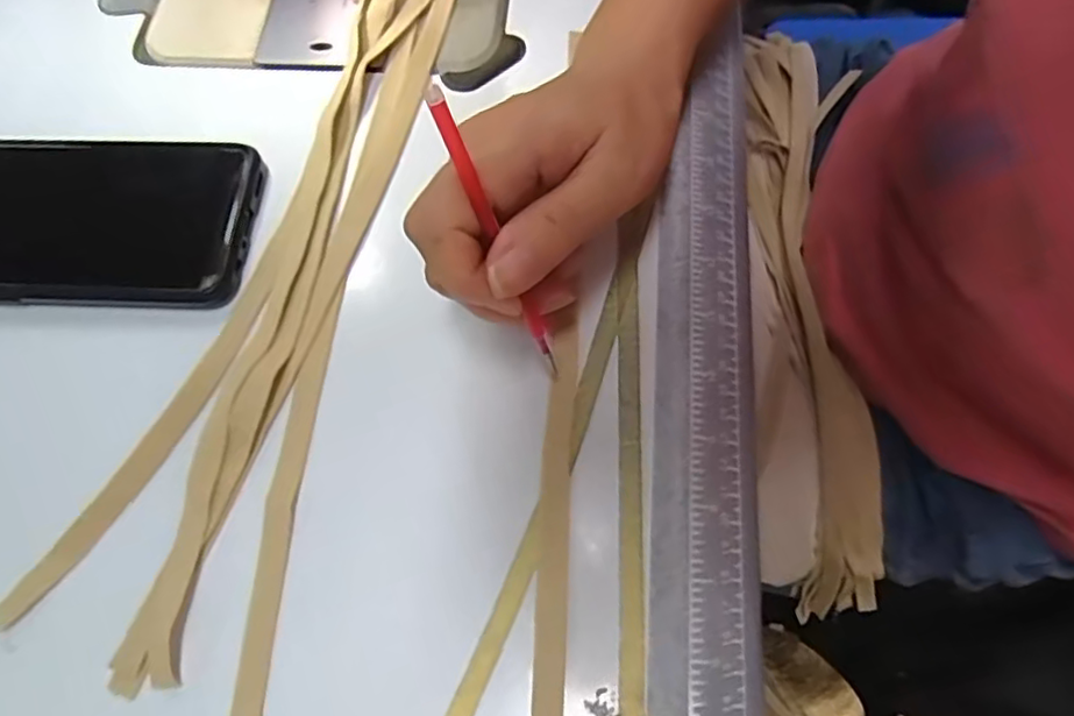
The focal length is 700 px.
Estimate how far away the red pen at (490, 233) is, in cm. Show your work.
Edge pixels: (429, 87), (548, 358)
True span parallel to the image plane ≈ 9.7 cm
Apparent span = √((548 − 429)² + (358 − 87)²) = 296 px
Depth = focal length × true span ÷ apparent span = 700 × 9.7 ÷ 296 = 22.9 cm
